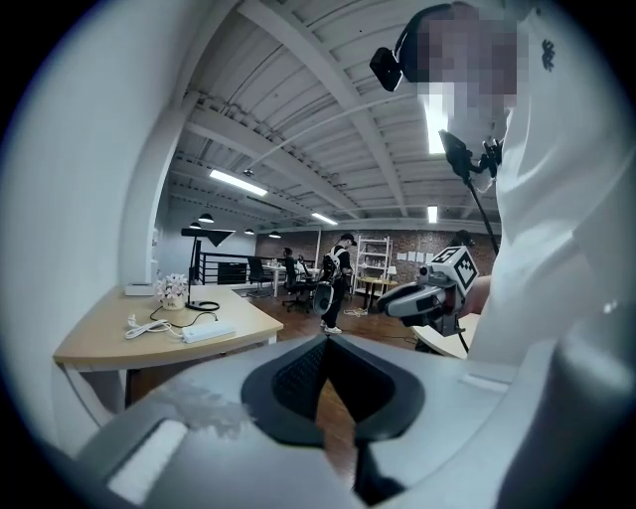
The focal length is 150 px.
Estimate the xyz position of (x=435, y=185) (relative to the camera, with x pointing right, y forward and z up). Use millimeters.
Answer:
(2381, 2482, 1471)

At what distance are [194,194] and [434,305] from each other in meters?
6.077

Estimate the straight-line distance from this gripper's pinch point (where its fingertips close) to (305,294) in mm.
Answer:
3486

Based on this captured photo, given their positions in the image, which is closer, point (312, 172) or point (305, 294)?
point (312, 172)

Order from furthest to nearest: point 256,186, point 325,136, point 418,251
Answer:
point 418,251 > point 256,186 > point 325,136

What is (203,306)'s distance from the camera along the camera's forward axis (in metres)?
0.763

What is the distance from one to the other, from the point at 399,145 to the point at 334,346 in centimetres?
271.8

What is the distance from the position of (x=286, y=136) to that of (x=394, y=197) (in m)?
2.777

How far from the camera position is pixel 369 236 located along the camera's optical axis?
15.153 feet

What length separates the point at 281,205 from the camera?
4387 mm

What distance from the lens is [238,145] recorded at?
1.756 meters

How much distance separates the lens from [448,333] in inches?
8.22

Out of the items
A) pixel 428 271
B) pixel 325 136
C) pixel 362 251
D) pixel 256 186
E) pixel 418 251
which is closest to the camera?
pixel 428 271

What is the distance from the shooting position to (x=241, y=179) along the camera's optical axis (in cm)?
245.7

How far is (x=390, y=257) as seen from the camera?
423.0 centimetres

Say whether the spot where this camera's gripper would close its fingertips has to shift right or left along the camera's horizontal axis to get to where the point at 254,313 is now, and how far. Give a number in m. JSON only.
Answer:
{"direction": "left", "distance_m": 0.402}

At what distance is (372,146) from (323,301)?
2.268m

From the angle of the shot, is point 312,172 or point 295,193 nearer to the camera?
point 312,172

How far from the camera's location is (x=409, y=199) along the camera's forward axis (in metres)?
3.310

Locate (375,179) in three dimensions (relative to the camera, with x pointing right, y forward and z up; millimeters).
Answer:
(1146, 2845, 1618)

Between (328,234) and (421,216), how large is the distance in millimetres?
2934

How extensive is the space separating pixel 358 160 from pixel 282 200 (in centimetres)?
262.5

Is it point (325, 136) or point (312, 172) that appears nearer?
point (325, 136)

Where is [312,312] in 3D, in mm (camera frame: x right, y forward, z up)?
(-158, 2874, -1121)

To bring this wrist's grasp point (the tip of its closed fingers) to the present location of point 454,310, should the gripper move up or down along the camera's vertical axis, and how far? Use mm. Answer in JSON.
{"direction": "down", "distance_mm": 39}

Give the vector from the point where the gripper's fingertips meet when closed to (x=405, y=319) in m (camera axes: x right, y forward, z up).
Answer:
(0.147, 0.129, -0.061)

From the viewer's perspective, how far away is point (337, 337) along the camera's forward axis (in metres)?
0.099
